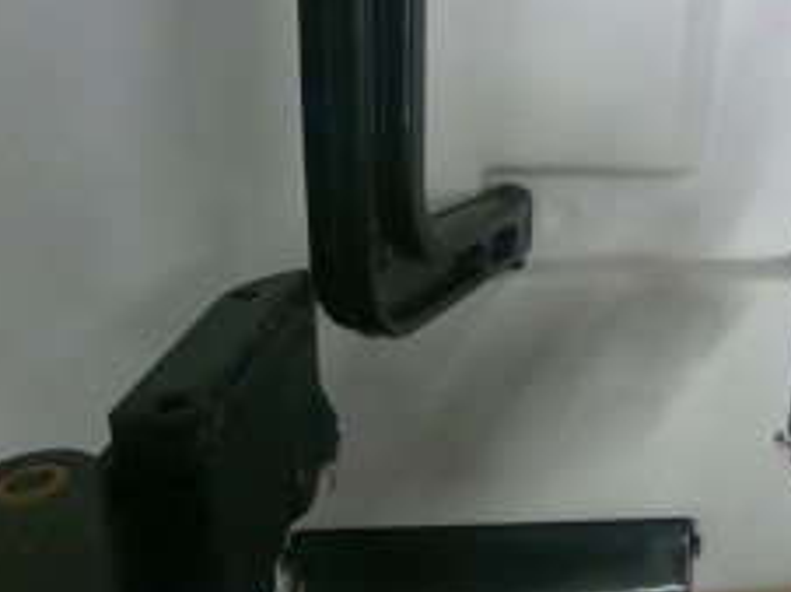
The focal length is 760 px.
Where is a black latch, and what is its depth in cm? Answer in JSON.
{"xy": [491, 579], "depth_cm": 13.4}
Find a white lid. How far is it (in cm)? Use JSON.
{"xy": [64, 127], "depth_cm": 10.9}
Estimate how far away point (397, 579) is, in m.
0.13
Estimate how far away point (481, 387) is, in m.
0.13
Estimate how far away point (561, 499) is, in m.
0.14
